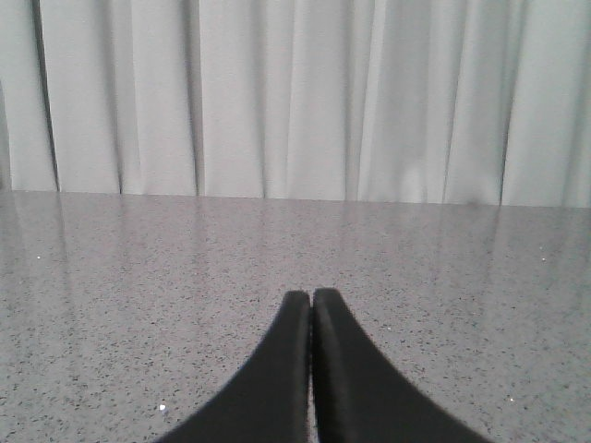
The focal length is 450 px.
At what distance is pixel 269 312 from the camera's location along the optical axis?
15.87 inches

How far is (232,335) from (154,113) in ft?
1.59

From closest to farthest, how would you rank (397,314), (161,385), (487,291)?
(161,385) → (397,314) → (487,291)

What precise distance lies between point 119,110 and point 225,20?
0.784 ft

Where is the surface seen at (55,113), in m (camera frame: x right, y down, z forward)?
(-0.380, -0.147, 0.760)

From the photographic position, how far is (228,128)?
751 millimetres

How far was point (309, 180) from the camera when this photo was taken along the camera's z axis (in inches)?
30.28

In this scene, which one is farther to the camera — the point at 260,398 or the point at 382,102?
the point at 382,102

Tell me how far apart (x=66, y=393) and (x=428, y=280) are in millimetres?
343

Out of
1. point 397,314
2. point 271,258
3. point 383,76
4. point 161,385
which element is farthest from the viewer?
point 383,76

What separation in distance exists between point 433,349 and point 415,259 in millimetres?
184

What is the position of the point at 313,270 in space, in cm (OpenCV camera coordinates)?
(3.0, 7.5, 49.1)

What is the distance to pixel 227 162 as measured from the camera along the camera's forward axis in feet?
2.51

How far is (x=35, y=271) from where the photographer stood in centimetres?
47.9

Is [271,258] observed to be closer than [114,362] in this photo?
No

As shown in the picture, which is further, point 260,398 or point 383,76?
point 383,76

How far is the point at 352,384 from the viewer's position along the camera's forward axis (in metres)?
0.07

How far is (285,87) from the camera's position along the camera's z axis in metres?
0.74

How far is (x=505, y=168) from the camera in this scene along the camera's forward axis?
75.2cm

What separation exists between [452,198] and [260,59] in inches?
15.38

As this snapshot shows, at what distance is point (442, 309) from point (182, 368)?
0.767 feet

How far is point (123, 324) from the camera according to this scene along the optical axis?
382 mm

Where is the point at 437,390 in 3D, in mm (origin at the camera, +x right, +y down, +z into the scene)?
(101, 127, 307)
